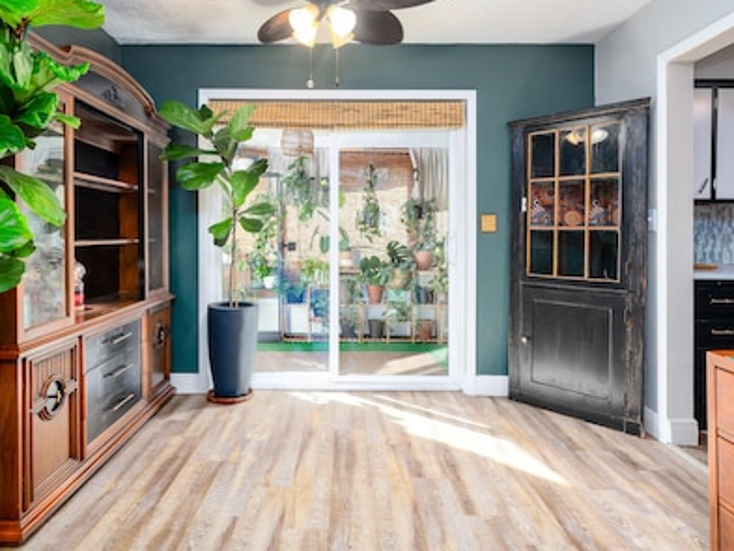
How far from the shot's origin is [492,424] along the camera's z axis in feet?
11.1

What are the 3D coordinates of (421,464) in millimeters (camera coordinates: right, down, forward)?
(272, 973, 2806)

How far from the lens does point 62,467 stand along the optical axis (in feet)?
7.55

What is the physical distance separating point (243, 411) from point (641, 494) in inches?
91.2

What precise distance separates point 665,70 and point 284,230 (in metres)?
2.77

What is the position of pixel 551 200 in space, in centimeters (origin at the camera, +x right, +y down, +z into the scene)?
(127, -53, 366)

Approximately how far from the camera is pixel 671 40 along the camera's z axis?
298 centimetres

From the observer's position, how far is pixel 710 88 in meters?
3.59

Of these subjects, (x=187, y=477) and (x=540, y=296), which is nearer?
(x=187, y=477)

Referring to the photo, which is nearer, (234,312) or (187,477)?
(187,477)

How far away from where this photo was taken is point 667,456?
3015mm

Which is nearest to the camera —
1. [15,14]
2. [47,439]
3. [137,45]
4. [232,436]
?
[15,14]

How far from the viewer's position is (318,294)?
167 inches

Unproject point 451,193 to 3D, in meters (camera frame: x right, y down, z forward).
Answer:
(0.65, -0.66, 4.09)

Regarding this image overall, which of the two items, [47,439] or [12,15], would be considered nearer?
[12,15]

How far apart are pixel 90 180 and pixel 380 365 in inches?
106

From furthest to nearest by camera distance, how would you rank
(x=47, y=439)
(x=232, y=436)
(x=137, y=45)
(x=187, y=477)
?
1. (x=137, y=45)
2. (x=232, y=436)
3. (x=187, y=477)
4. (x=47, y=439)

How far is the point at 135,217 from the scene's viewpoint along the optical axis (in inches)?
127

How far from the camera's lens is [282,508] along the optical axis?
233 cm

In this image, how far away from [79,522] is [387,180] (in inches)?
119

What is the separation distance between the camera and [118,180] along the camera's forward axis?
3269mm

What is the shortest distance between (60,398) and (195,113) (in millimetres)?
1914

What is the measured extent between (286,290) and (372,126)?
1.49m
